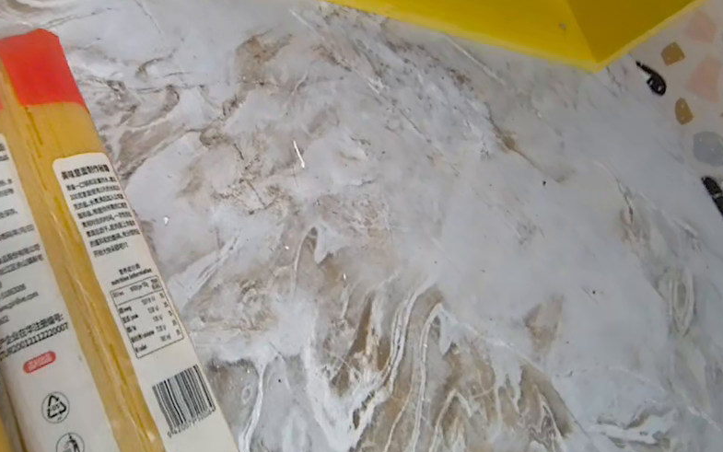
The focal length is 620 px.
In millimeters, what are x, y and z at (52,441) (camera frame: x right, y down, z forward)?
(-118, 79, 223)

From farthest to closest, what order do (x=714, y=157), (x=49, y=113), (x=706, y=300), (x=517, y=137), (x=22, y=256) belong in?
1. (x=714, y=157)
2. (x=706, y=300)
3. (x=517, y=137)
4. (x=49, y=113)
5. (x=22, y=256)

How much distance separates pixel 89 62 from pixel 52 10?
37 millimetres

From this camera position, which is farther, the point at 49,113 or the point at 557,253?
the point at 557,253

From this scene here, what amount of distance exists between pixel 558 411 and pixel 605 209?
20.2cm

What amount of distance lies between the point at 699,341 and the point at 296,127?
376mm

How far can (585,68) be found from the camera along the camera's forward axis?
0.69 m

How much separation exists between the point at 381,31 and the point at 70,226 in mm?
327

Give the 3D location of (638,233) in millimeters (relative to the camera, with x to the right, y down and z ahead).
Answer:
(215, 2, 617)

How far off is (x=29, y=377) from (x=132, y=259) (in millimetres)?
68

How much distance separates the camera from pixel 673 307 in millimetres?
599

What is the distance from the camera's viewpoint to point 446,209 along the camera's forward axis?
18.49 inches

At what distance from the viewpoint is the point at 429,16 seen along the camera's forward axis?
0.54m

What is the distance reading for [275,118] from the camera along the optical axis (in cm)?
40.0

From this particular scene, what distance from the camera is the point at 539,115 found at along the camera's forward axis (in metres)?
0.60

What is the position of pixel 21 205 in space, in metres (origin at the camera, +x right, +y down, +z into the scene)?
(-0.145, -0.007, 0.240)

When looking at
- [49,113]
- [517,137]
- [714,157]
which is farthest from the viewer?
[714,157]

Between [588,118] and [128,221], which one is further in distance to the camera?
[588,118]

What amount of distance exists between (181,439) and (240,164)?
0.16m

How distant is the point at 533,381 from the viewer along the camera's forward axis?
1.493 ft

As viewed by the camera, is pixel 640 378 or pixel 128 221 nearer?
pixel 128 221

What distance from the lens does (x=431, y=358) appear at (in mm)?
404

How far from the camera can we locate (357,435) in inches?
13.76
